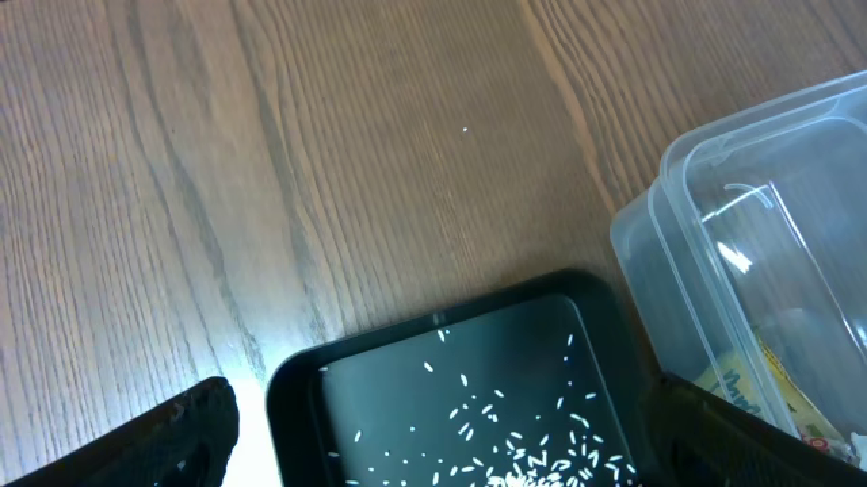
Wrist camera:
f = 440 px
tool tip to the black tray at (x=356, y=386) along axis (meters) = 0.124
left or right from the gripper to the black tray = left
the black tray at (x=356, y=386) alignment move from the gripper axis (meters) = left: 0.046, down: 0.115
